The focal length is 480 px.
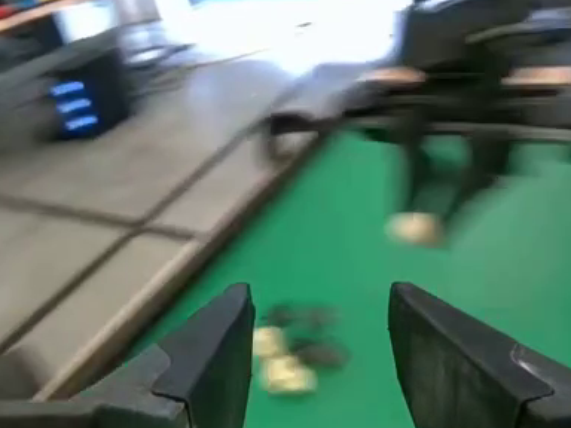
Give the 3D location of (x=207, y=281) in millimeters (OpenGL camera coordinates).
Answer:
(-76, -66, -463)

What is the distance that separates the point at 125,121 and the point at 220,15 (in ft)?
4.898

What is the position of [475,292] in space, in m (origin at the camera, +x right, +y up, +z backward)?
(0.152, -0.063, -0.389)

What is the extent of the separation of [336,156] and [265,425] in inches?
15.37

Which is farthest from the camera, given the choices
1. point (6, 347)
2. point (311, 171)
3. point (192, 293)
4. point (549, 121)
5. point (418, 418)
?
point (6, 347)

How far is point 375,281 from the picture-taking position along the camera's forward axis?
16.56 inches

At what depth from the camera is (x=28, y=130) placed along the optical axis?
3.351m

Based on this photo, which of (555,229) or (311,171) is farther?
(311,171)

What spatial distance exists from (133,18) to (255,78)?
1.243 m

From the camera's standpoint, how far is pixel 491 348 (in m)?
0.073

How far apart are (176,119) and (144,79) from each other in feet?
2.925

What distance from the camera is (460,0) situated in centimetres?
28.4

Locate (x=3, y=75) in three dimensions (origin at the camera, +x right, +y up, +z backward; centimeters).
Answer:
(-176.3, 86.9, -295.8)

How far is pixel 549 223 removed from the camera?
0.443m

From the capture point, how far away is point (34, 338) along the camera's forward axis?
1.647 meters

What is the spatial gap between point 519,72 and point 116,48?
3.310 meters

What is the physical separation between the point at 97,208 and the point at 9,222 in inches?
19.39

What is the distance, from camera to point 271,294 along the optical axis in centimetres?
43.0

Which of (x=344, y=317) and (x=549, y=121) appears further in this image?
(x=344, y=317)

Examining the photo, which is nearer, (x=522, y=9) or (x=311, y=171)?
(x=522, y=9)

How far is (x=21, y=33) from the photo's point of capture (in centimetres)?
302.4

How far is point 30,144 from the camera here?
3.362 meters

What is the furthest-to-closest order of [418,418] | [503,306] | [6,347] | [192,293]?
[6,347]
[192,293]
[503,306]
[418,418]
